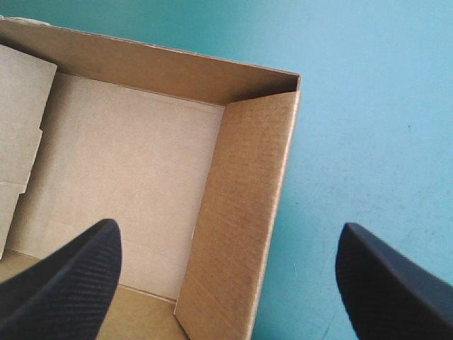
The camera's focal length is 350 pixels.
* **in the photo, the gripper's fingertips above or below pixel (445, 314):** above
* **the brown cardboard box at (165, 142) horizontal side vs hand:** left
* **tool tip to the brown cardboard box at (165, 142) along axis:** 21.2 centimeters
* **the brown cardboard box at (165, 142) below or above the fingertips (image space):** above
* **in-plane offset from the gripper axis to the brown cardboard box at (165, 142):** 5.9 centimeters left; 3.4 centimeters down
